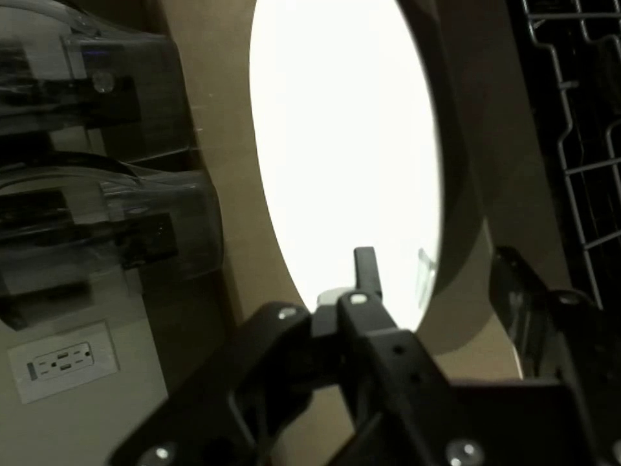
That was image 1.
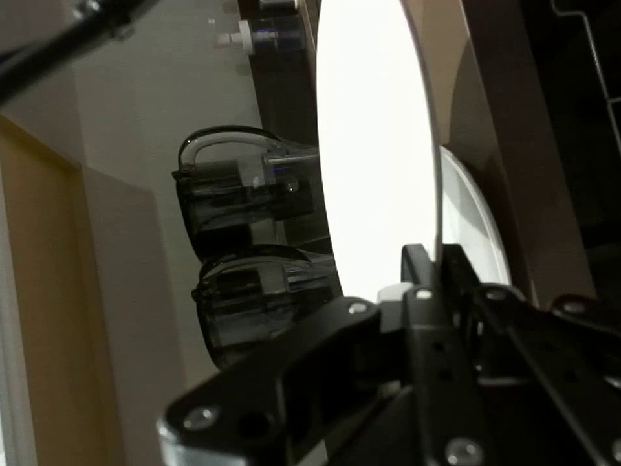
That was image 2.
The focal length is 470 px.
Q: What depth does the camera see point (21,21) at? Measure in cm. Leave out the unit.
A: 101.0
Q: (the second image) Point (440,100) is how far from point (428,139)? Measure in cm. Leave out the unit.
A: 21.7
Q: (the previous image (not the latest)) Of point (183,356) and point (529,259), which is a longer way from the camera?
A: point (183,356)
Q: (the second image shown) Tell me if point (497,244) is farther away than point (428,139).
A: Yes.
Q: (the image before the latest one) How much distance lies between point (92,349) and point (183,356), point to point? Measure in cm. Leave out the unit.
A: 12.5
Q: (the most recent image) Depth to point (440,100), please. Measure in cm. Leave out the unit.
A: 35.4
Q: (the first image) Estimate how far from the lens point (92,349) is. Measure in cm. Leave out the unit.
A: 70.9
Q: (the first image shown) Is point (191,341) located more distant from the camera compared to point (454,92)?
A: Yes.
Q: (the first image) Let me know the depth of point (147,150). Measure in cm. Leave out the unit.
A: 66.1
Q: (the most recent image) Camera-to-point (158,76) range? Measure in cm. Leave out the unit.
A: 93.8
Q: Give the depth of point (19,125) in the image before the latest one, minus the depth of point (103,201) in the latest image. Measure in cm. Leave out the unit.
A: -30.8
